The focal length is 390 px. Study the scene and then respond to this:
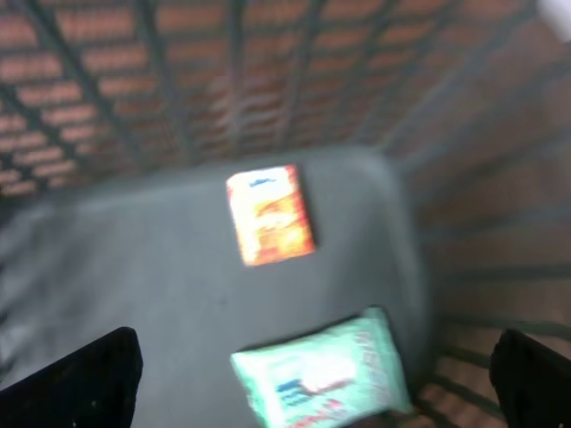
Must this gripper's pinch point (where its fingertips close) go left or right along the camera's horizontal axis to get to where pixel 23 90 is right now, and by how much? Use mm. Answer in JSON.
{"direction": "left", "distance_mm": 132}

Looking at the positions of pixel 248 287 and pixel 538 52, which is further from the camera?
pixel 248 287

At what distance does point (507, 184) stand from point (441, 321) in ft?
0.483

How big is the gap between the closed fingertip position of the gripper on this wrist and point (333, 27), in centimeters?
16.2

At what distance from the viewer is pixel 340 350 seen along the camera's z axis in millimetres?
311

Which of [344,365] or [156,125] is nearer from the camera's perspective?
[156,125]

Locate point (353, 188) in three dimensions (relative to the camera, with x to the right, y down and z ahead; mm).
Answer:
(65, -24, 358)

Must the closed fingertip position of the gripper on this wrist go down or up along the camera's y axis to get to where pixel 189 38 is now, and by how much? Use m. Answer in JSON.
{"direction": "up", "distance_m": 0.115}

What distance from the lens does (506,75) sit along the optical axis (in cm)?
20.9

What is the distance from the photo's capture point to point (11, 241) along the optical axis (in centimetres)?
31.7

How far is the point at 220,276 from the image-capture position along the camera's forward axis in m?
0.333

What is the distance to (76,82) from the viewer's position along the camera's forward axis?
0.196 meters

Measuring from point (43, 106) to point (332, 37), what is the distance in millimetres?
155

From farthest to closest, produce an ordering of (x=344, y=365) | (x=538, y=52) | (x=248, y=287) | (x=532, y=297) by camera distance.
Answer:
(x=248, y=287)
(x=344, y=365)
(x=532, y=297)
(x=538, y=52)

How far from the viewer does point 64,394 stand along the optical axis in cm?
7.4

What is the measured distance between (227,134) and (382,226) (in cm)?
16.5

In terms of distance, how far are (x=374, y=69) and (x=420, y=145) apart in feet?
0.315

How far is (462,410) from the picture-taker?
0.899 feet

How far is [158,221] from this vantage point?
13.18 inches

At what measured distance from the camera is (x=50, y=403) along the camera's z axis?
7.1cm

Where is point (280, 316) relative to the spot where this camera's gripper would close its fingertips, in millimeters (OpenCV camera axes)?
(-10, 54, 237)

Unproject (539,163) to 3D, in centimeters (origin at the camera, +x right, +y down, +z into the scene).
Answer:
(14.4, -2.9, 20.8)

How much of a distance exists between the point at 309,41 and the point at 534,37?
0.376 ft

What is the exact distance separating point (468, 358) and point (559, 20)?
243mm

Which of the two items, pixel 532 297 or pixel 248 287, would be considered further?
pixel 248 287

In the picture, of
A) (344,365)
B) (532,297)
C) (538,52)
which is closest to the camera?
(538,52)

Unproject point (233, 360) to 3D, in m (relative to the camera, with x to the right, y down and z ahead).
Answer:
(-0.041, 0.120, 0.318)
